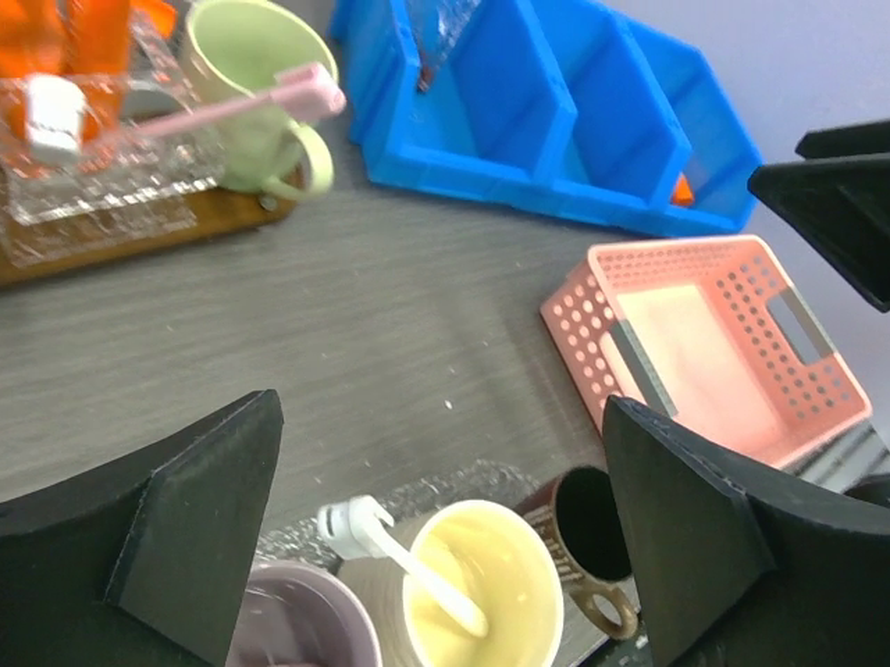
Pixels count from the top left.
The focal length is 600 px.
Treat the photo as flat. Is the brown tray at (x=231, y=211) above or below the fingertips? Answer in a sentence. The brown tray at (x=231, y=211) appears above the fingertips in the photo.
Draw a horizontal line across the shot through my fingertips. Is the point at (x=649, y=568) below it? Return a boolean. True.
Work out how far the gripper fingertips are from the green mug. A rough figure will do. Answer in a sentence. The gap from the gripper tips to the green mug is around 332 mm.
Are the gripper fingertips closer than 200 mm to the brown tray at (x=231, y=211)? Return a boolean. false
